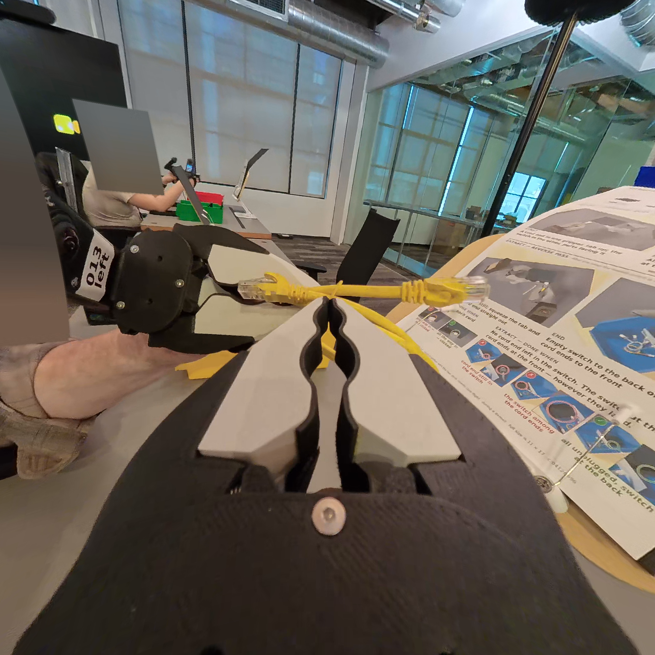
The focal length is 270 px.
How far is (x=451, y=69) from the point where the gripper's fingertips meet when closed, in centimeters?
537.7

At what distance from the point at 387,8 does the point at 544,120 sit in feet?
9.196

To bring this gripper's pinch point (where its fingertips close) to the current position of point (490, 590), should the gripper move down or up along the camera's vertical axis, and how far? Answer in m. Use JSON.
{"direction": "down", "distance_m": 0.055}

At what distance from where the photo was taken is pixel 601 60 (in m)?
2.575

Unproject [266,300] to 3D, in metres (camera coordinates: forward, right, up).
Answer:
(0.161, -0.035, 0.016)

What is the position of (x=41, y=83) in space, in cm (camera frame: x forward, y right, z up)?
(238.6, -248.7, 212.0)

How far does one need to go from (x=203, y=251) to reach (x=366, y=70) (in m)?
5.588

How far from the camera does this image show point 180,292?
0.183 m

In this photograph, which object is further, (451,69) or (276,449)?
(451,69)

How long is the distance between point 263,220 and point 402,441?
5.406 m

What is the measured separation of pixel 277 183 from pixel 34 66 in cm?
301.0

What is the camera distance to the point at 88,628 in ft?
0.124

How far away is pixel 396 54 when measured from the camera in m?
3.739

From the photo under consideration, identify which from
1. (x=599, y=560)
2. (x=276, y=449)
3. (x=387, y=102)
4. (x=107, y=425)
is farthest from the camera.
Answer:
(x=387, y=102)

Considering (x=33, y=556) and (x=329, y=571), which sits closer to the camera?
(x=329, y=571)

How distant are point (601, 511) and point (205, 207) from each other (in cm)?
215.8

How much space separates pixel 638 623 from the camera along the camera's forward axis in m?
0.278

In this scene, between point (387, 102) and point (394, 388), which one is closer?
point (394, 388)

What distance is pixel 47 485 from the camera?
31.0 centimetres

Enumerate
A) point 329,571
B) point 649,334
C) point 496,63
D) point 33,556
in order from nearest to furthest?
point 329,571
point 649,334
point 33,556
point 496,63

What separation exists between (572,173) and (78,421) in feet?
20.665

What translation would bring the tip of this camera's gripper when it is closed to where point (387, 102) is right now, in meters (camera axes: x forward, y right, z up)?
(4.688, 1.048, 3.954)

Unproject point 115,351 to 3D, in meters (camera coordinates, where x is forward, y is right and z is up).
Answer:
(0.258, -0.199, -0.023)

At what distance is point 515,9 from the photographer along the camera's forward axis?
2.366 meters

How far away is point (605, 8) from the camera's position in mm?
1154

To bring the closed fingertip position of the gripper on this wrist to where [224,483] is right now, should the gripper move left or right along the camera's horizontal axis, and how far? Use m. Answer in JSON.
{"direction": "left", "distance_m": 0.023}

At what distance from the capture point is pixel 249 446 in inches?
2.57
